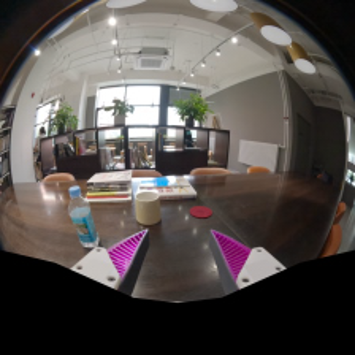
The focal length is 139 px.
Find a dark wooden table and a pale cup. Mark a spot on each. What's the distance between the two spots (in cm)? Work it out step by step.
Dark wooden table: pixel (270, 214), depth ≈ 48.0 cm
Pale cup: pixel (146, 205), depth ≈ 41.6 cm
Offset in the image plane ≈ 49.7 cm
Depth offset = 48.0 − 41.6 = 6.4 cm
Total distance = √(offset in the image plane² + depth offset²) = √(49.7² + 6.4²) = 50.1 cm
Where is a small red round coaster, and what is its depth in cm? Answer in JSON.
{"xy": [200, 211], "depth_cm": 52.5}
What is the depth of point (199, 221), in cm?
46.9
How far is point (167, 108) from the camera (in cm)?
576.2
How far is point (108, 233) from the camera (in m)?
0.365
